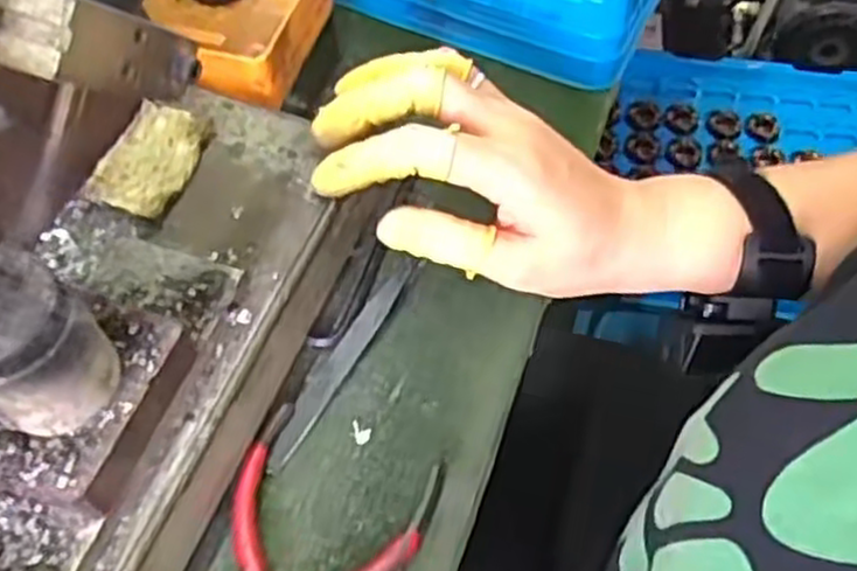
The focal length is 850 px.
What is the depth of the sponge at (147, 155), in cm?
33.5
